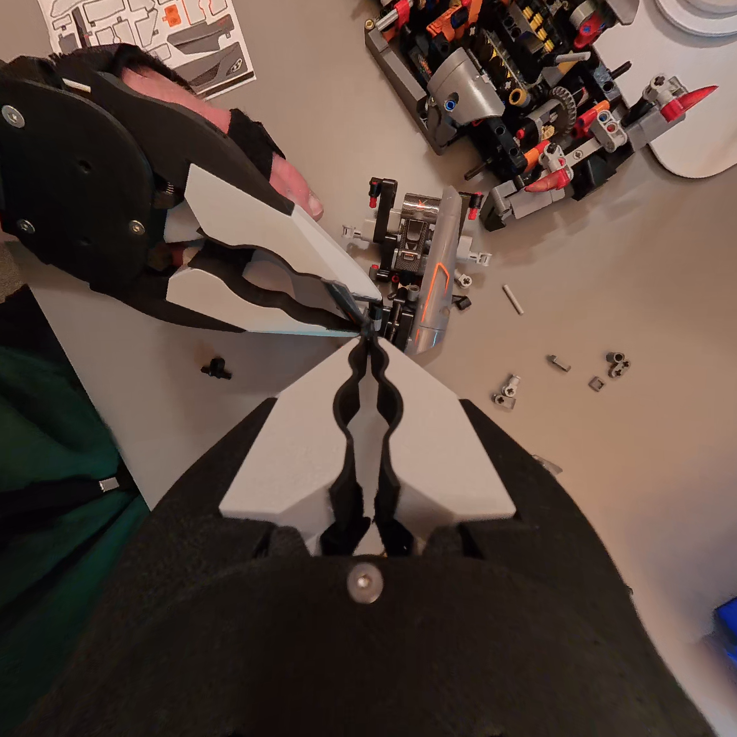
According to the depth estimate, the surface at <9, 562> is 19 centimetres from the camera.
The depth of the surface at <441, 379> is 23 centimetres.
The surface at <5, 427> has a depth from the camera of 20 centimetres.
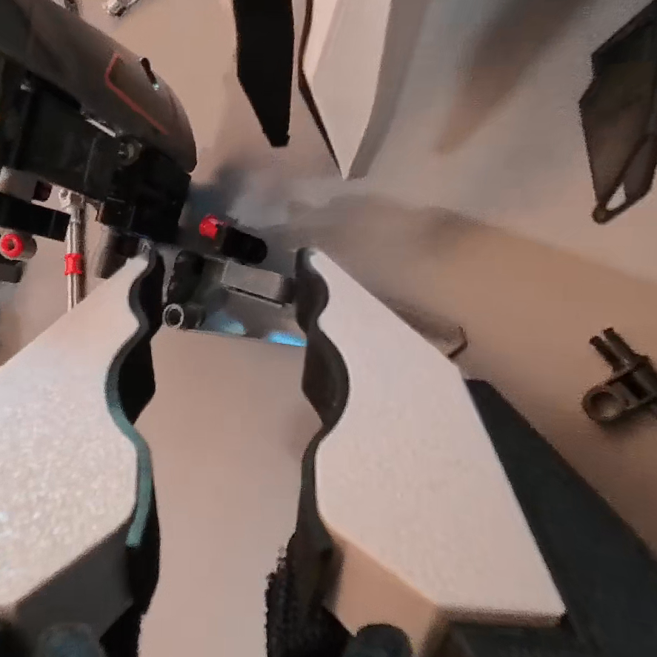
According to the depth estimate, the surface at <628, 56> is 14 centimetres from the camera.
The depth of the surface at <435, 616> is 7 centimetres.
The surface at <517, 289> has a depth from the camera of 15 centimetres.
